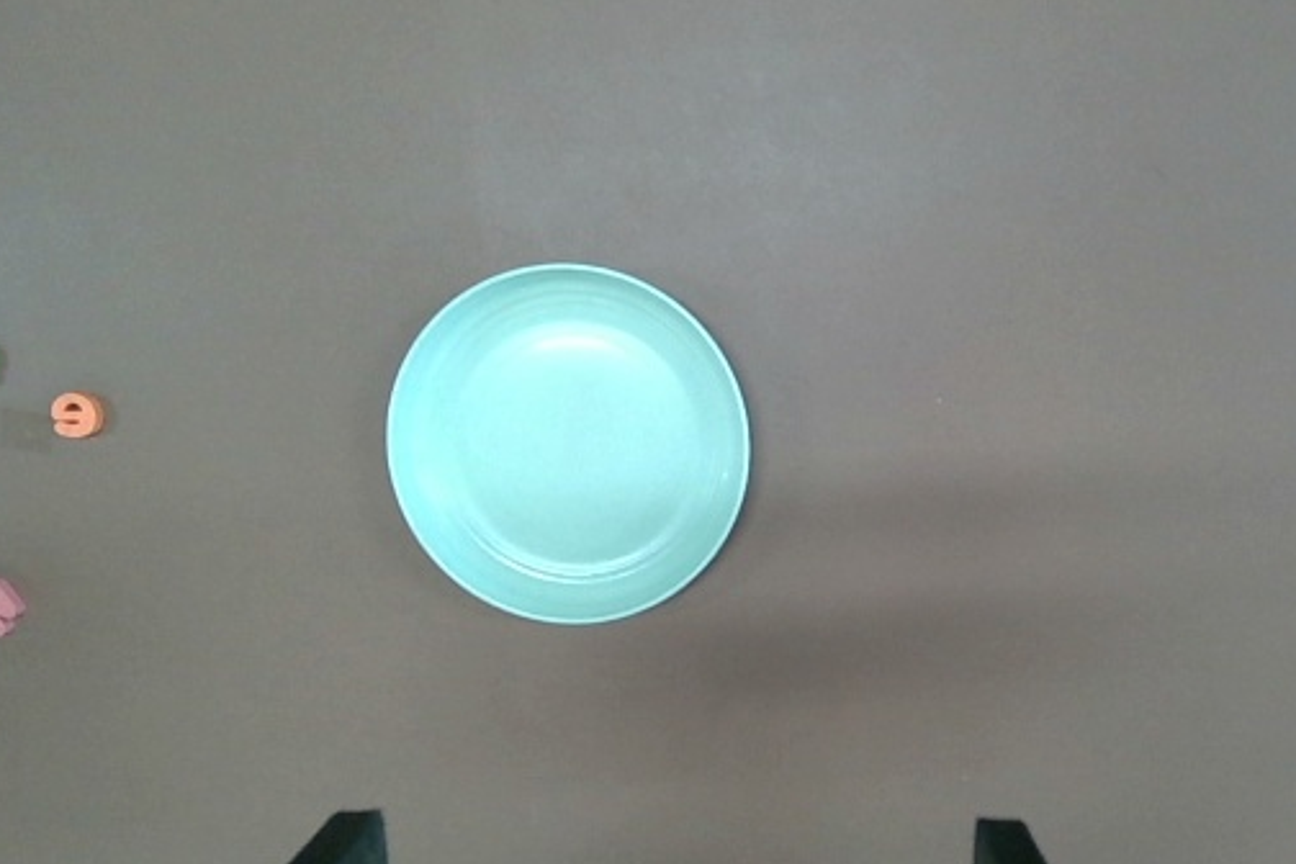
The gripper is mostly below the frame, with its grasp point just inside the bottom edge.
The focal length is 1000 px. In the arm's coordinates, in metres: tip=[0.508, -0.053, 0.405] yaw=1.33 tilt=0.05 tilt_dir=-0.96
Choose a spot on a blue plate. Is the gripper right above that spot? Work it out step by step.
Blue plate: pixel (569, 420)
Where the gripper would land: (750, 474)
Offset right in the picture ≈ -0.101 m
Offset up in the picture ≈ 0.032 m
Picture right, in the arm's axes = (cos(yaw), sin(yaw)) = (cos(1.33), sin(1.33)) = (0.238, 0.971)
Picture up, in the arm's axes = (-sin(yaw), cos(yaw)) = (-0.971, 0.238)
Move = offset right × picture right + offset up × picture up = -0.101 × (0.238, 0.971) + 0.032 × (-0.971, 0.238) = (-0.055, -0.090) m
Target = tip + move = (0.508, -0.053) + (-0.055, -0.090) = (0.453, -0.143) m
Distance to move = √((-0.055)² + (-0.090)²) = 0.105 m
Lined up (within 0.02 m)? 0.105 ≥ 0.02, so no
